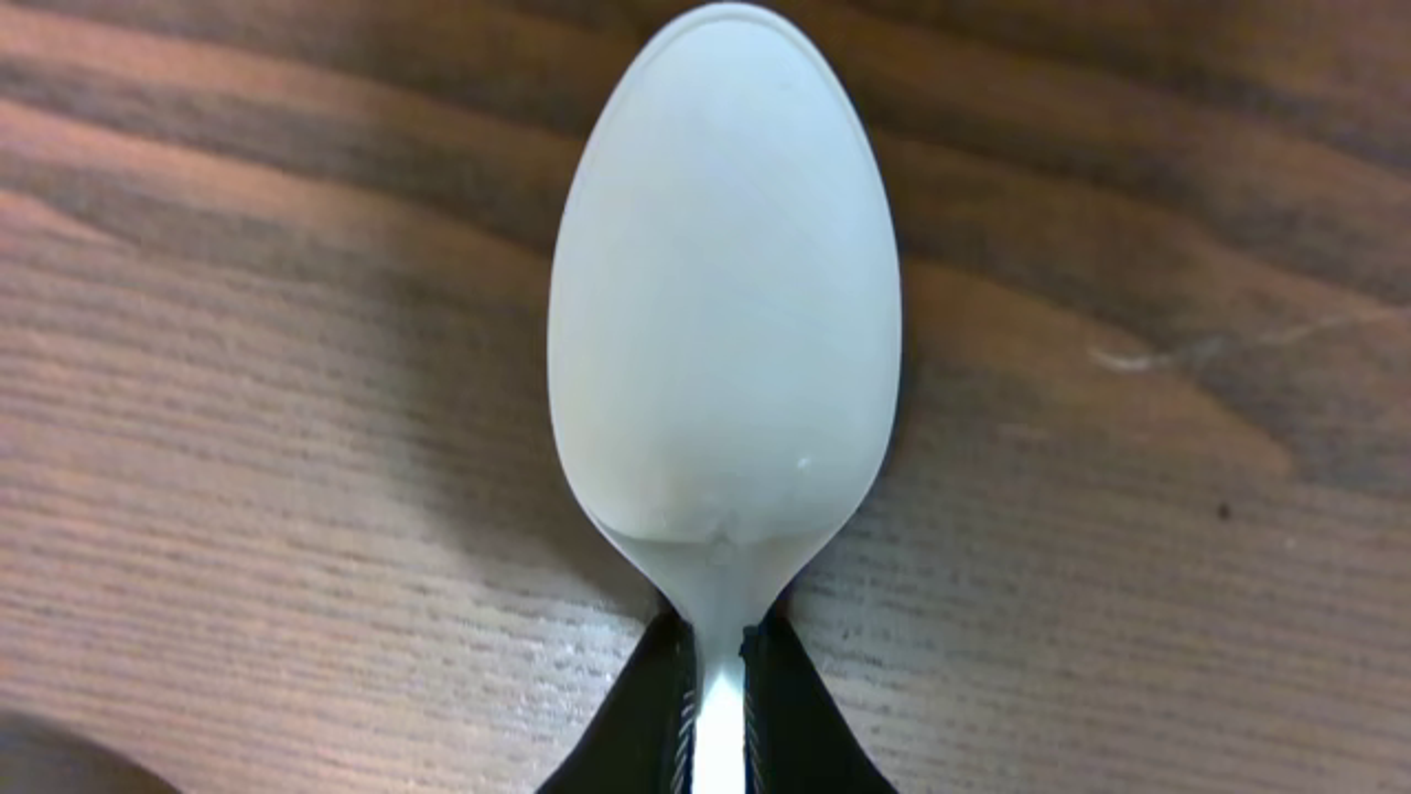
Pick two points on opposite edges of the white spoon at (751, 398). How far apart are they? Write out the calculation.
Real size ≈ 3.9 cm
Edges: (552, 398), (894, 398)
Size in the image = 894 − 552 = 342 px
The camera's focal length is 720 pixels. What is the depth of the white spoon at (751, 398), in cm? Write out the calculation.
Distance from the camera = focal length × real size ÷ size in the image = 720 × 3.9 ÷ 342 = 8.2 cm
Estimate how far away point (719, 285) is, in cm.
7.6
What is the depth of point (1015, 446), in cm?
8.6
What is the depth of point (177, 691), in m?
0.110
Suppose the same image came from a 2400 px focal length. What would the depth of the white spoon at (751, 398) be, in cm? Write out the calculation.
Distance from the camera = focal length × real size ÷ size in the image = 2400 × 3.9 ÷ 342 = 27.4 cm
